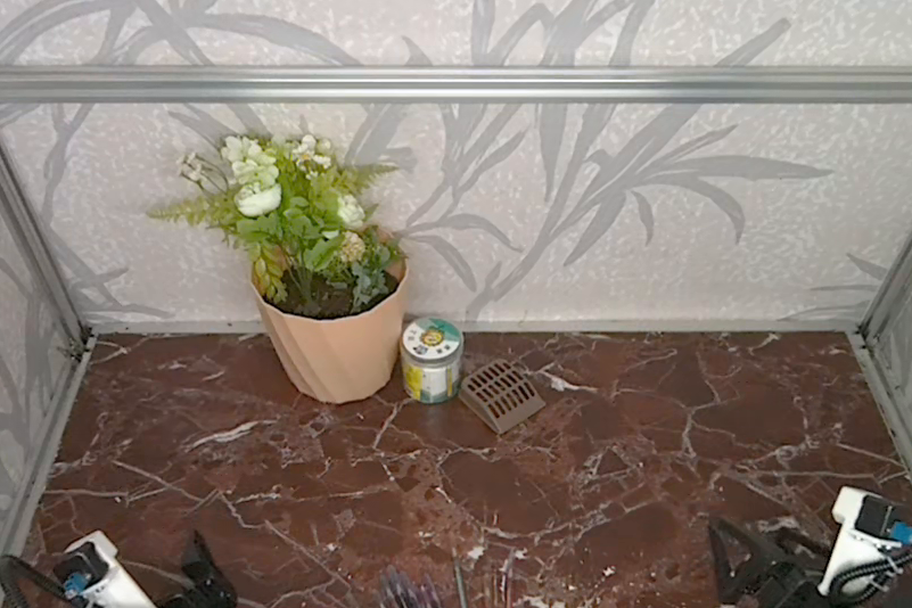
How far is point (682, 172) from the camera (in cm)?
107.8
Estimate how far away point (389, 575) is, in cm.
97.6
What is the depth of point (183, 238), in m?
1.155
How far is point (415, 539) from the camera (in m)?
1.014
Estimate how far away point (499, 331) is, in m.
1.226
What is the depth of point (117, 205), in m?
1.103
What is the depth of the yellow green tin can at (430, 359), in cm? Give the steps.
Edge pixels: (430, 313), (430, 405)
Actual size ~ 12.4 cm
Apparent size = 405 - 313 = 92 px
Focal length ~ 840 px
Distance from the camera = focal length * actual size / apparent size = 840 * 12.4 / 92 = 113.2 cm
